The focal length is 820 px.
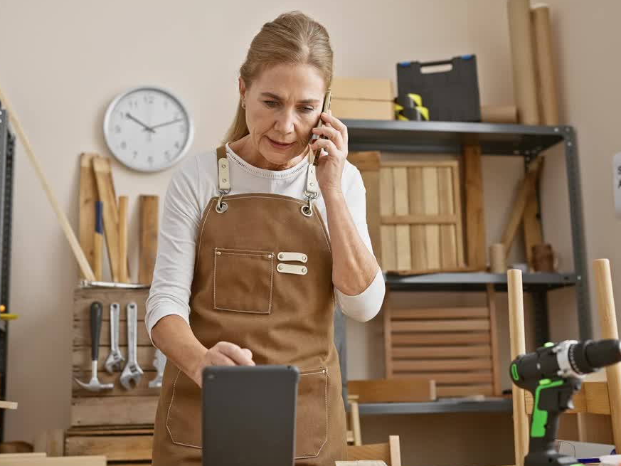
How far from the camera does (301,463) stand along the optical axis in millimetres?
1487

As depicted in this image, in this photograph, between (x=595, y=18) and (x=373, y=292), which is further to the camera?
(x=595, y=18)

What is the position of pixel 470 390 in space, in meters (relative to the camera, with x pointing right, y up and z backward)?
(0.66, -0.65, -3.42)

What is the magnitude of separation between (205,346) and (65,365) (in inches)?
75.8

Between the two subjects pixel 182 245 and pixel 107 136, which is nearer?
pixel 182 245

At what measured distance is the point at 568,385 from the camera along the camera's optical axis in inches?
41.1

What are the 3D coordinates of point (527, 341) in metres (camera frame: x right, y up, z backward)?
(0.94, -0.47, -3.59)

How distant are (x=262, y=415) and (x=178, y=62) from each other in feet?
9.11

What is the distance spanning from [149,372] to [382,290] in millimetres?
1547

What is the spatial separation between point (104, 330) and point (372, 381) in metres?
1.08

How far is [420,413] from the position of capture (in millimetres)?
3523

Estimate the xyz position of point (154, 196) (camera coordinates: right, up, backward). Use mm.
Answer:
(-650, 152, -3375)

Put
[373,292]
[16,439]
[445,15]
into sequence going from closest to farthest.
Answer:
[373,292]
[16,439]
[445,15]

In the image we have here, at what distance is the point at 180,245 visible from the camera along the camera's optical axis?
5.22 ft

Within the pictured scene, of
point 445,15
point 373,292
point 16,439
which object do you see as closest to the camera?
point 373,292

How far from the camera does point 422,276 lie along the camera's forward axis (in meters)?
3.25

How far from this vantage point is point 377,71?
3.71m

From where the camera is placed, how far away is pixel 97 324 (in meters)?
2.86

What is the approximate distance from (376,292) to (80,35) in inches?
96.2

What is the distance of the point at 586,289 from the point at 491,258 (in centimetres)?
41

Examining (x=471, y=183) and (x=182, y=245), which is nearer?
(x=182, y=245)

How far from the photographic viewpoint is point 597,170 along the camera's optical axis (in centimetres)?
326

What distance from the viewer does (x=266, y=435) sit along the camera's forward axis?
1.01 metres
